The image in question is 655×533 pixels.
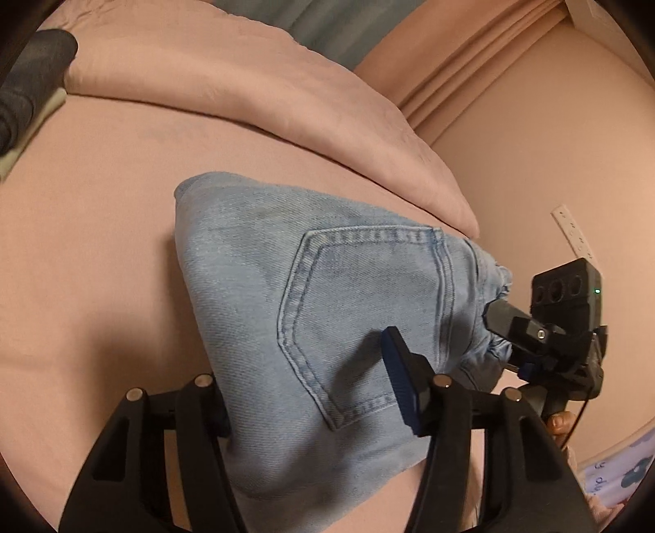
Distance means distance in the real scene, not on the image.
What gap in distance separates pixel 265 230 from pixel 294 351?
0.052 meters

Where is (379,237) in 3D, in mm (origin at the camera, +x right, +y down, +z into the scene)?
(26, -15, 123)

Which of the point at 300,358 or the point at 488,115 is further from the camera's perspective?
the point at 488,115

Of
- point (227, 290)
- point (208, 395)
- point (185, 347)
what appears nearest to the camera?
point (208, 395)

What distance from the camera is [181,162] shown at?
0.742ft

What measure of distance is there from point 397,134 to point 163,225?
2.299 feet

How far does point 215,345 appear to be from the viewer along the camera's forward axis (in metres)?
0.085

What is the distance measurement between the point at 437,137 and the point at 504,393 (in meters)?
1.704

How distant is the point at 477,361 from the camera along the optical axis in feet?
0.481

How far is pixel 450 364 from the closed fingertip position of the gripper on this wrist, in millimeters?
87

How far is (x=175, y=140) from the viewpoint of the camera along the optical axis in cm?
23.6

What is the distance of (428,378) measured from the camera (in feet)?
0.257

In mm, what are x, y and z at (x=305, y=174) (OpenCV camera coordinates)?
(-33, -139, 362)

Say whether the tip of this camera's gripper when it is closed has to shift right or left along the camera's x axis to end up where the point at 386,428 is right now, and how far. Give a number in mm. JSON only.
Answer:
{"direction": "right", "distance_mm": 32}

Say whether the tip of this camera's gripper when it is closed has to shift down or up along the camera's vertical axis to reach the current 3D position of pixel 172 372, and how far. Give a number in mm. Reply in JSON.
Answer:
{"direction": "down", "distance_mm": 32}

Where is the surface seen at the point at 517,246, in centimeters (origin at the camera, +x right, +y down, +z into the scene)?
(98.0, -10.8, 103.0)

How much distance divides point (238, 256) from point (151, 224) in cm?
13.5

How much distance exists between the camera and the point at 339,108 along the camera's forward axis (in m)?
0.447

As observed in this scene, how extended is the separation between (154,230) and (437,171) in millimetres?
788

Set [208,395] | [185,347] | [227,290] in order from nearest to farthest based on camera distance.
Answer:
[208,395] < [227,290] < [185,347]

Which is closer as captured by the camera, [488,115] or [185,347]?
[185,347]

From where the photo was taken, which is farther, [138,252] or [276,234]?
[138,252]

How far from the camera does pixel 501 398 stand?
64 mm

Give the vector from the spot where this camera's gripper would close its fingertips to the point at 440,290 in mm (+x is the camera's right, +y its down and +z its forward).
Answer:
(67, -22, 8)

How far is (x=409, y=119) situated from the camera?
1261 millimetres

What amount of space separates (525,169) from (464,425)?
1.499 metres

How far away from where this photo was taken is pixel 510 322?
113mm
